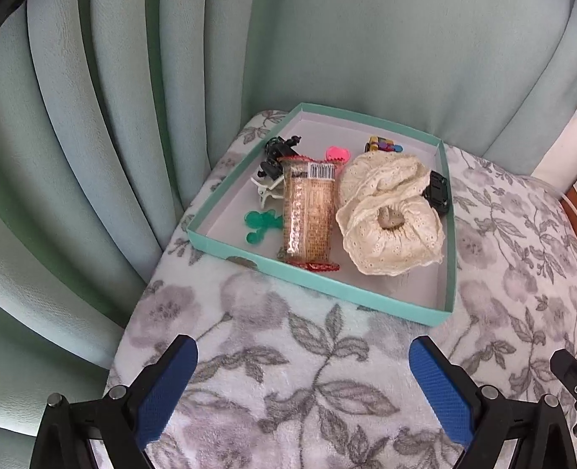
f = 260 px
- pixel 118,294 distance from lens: 9 in
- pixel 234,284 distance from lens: 8 in
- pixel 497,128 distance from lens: 12 in
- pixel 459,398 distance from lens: 2 in
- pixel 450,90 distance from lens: 11 in
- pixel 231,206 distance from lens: 11 in
